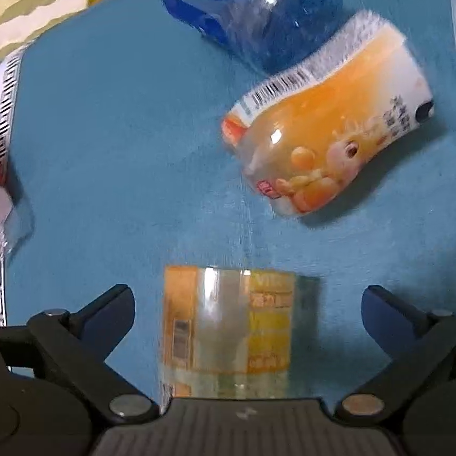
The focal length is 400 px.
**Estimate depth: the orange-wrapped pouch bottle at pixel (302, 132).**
It's about 0.147 meters away.

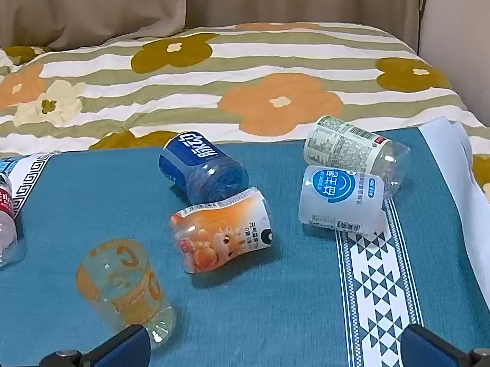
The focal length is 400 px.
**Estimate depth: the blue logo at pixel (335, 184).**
It's about 0.357 meters away.

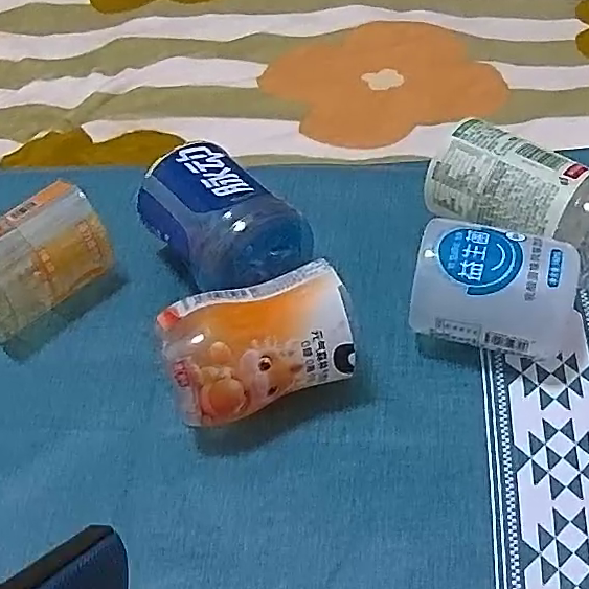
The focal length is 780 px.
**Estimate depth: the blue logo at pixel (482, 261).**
It's about 0.359 meters away.

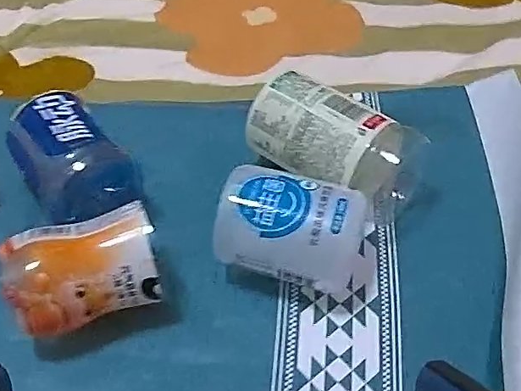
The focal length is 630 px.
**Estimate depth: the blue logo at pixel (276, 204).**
It's about 0.334 meters away.

